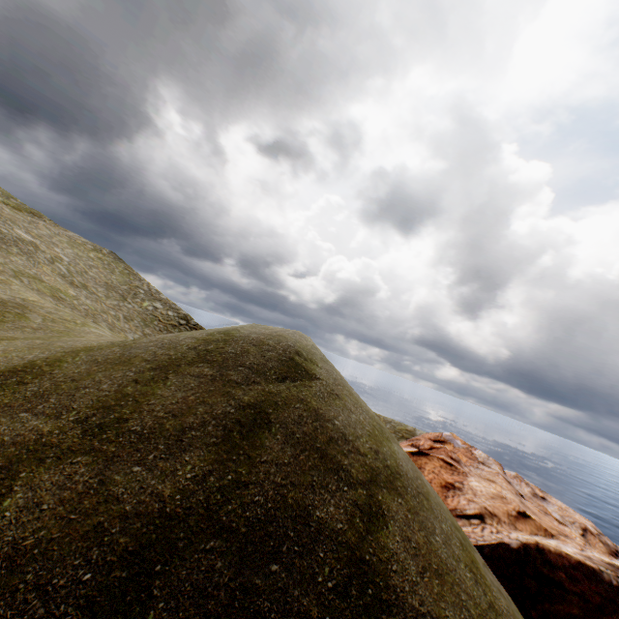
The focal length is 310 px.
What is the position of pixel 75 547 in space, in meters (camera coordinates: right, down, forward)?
(-3.47, 3.54, 4.59)

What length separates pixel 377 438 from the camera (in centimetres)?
869

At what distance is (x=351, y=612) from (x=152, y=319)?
3369 centimetres

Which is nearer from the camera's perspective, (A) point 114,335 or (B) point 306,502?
(B) point 306,502

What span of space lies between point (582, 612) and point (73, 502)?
664 inches

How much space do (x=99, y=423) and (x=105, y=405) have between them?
0.54 metres

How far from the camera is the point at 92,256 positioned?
36.0 metres

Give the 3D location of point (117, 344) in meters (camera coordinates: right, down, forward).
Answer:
(-6.13, 1.13, 9.88)

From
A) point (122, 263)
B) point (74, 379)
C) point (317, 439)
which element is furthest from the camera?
point (122, 263)

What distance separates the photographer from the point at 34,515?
4.86 metres

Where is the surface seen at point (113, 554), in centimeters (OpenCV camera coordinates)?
(-293, 366, 462)

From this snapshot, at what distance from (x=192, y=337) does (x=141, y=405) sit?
341cm

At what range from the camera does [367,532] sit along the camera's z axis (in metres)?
5.97

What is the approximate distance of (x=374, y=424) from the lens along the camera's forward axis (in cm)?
946

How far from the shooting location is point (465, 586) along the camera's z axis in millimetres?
6605

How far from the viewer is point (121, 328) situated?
90.0ft

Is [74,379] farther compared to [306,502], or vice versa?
[74,379]

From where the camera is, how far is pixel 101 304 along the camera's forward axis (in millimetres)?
27828

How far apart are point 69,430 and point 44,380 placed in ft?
7.34

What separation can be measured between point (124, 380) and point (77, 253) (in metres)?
32.9

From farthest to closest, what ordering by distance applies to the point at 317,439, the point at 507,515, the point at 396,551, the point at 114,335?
the point at 114,335, the point at 507,515, the point at 317,439, the point at 396,551

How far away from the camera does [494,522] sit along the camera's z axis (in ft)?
43.4

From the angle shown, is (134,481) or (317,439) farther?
(317,439)
